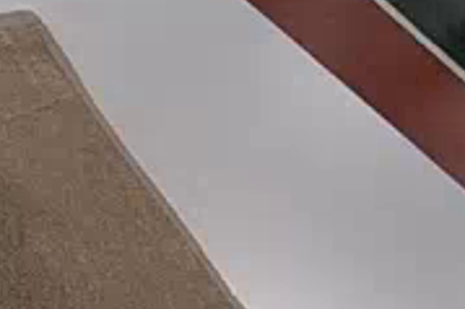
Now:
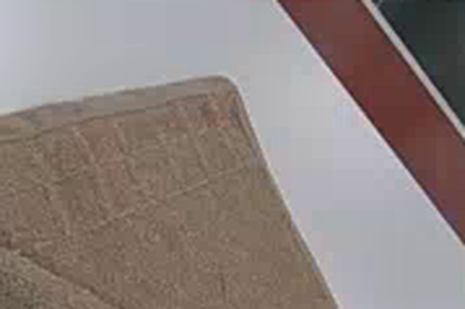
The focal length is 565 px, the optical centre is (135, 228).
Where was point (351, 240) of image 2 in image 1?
[342, 207]
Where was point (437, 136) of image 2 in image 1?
[443, 90]
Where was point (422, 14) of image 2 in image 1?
out of view
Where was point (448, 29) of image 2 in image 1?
out of view
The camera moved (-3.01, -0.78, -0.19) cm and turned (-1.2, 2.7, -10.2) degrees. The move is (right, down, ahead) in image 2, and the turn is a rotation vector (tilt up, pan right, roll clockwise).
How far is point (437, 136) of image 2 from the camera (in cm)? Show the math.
Same point in image 1: (443, 90)
Lens distortion: small
Corrected for the turn = (443, 90) rotated by (1.2, -2.7, 10.2) degrees = (431, 134)
Parallax in x = 431 - 437 = -6 px, too small to triangulate
Depth ~ 273.3 cm
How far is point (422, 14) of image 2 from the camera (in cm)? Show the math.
Same point in image 1: out of view, so can't triangulate
Depth ~ 312.2 cm
